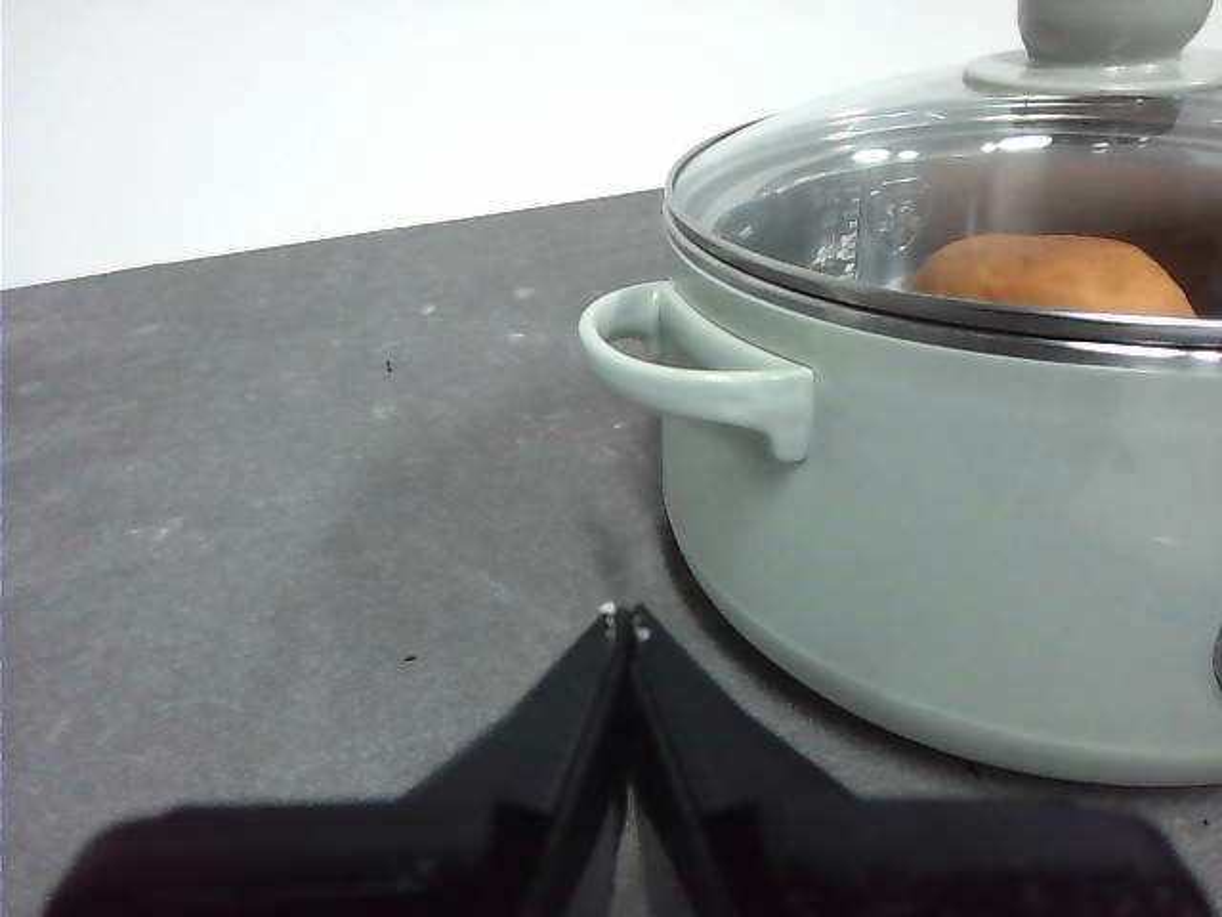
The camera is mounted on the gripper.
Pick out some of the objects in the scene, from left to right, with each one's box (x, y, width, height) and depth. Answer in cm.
1. light green pot: [580, 246, 642, 539]; 19.2 cm
2. glass pot lid: [666, 0, 556, 348]; 31.2 cm
3. brown potato: [909, 233, 286, 84]; 27.8 cm

